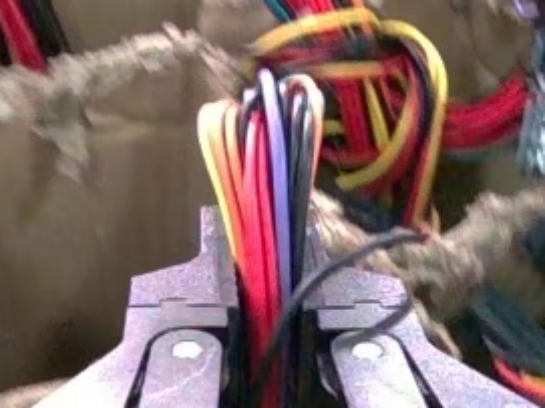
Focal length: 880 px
Q1. Let me check the distance from the point at (487, 218) to the point at (521, 350). Answer in centimetres. Roughly is fine. Format: JSON
A1. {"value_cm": 3}

Q2. Quick check: how far is the point at (469, 83) from the point at (493, 9) (centimetres)? Roughly is fine. Format: JSON
A2. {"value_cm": 3}

Q3. Find the depth of the point at (521, 350). Answer in centimetres. Roughly is fine. Format: JSON
A3. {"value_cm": 18}

Q4. What distance is the point at (469, 83) from the camera at (centimetres)? Roughly is fine. Format: JSON
A4. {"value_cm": 27}

